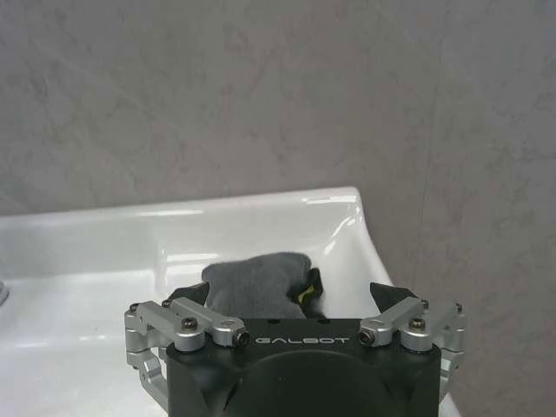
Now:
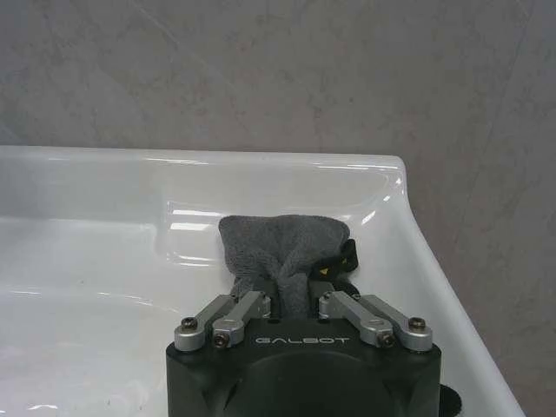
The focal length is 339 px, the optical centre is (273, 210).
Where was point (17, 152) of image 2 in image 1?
[26, 220]
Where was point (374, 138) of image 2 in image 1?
[332, 174]
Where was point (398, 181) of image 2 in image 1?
[357, 209]
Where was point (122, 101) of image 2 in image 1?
[114, 167]
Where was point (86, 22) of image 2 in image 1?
[79, 108]
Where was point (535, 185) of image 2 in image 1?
[474, 196]
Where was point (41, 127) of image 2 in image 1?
[45, 196]
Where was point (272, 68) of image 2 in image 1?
[238, 127]
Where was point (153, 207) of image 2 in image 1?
[149, 254]
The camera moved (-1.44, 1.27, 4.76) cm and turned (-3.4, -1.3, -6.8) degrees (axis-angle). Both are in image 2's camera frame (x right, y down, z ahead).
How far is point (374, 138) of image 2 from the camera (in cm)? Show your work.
In image 1: (332, 174)
Lens distortion: small
Without the rotation = (332, 174) rotated by (3.4, 1.3, 6.8) degrees = (346, 161)
Disparity in x = 346 - 374 = -28 px
Pixels from centre = 346 - 273 = 73 px
Depth = (focal length * move right - pixels from centre * move ahead) / disparity = (339 * (-1.44) - 73 * 4.76) / (-28) = (-488.16 - 347.48) / (-28) = -835.64 / (-28) = 29.8 cm
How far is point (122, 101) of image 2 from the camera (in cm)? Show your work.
In image 1: (114, 167)
Lens distortion: small
Without the rotation = (114, 167) rotated by (3.4, 1.3, 6.8) degrees = (129, 129)
Disparity in y = 129 - 101 = 28 px
Pixels from centre = 129 - 210 = -81 px
Depth = (focal length * move down - pixels from centre * move ahead) / disparity = (339 * 1.27 - (-81) * 4.76) / 28 = (430.53 - (-385.56)) / 28 = 816.09 / 28 = 29.1 cm
